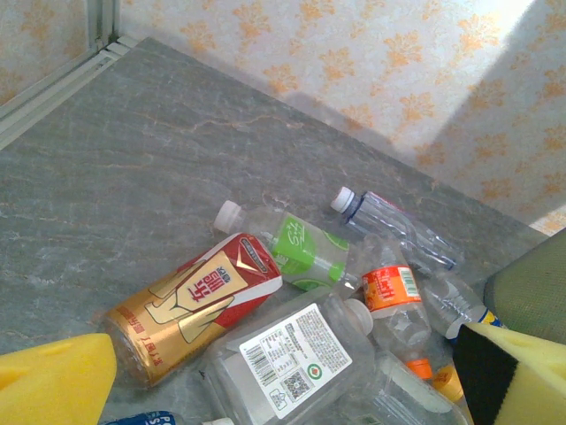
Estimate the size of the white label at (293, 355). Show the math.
True size ≈ 6.0 cm
Edges: (275, 325), (316, 391)
Apparent size = sqrt((316 - 275)^2 + (391 - 325)^2) = 78 px
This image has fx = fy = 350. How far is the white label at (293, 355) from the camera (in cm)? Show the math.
Distance = focal length * true size / apparent size = 350 * 6.0 / 78 = 26.9 cm
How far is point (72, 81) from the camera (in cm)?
45.1
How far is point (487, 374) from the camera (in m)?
0.078
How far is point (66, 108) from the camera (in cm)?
41.0
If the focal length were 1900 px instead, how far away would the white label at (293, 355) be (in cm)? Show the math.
Distance = focal length * true size / apparent size = 1900 * 6.0 / 78 = 146.2 cm
